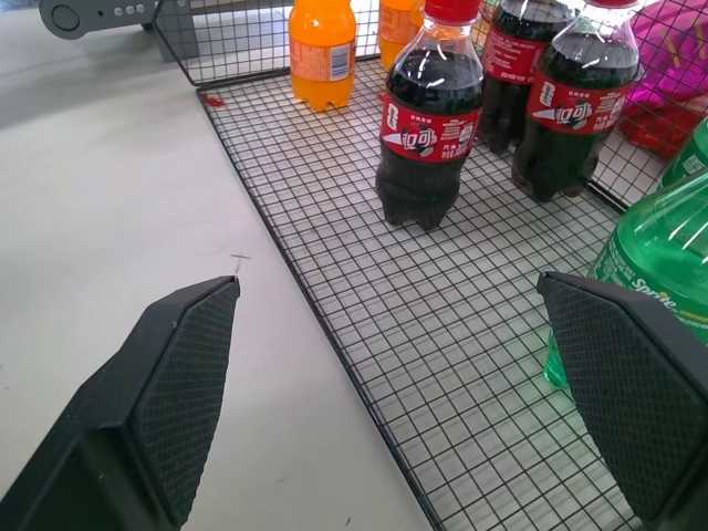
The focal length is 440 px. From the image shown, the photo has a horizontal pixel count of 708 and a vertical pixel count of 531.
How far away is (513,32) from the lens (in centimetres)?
31.4

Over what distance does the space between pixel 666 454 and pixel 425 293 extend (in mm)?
227

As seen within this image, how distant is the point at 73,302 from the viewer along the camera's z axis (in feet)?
0.887

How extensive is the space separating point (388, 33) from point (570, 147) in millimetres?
241

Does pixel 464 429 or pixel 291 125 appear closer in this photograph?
pixel 464 429

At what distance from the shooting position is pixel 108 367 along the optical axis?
0.063 metres

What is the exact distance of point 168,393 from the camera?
0.065 m

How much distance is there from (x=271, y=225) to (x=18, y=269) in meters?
0.170

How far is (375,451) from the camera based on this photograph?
0.220 meters

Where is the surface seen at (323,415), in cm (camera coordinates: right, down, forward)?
(-1.4, 8.1, 23.2)

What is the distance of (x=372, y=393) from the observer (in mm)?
241

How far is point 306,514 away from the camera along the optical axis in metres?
0.200

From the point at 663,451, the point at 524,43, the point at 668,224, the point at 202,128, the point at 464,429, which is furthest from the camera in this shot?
the point at 202,128

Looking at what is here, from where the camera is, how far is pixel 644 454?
0.068 m

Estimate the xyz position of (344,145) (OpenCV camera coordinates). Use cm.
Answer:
(-0.4, -10.8, 40.0)

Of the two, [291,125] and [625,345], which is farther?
[291,125]

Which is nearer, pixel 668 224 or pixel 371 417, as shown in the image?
pixel 668 224

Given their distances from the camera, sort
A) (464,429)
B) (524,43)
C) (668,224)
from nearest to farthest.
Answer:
(668,224) → (464,429) → (524,43)

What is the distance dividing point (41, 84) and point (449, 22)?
433 millimetres

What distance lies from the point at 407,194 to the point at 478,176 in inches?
4.29

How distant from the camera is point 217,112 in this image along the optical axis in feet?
1.399

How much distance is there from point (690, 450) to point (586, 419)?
0.075 ft

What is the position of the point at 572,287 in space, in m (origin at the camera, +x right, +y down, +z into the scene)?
(0.045, 0.005, 0.088)
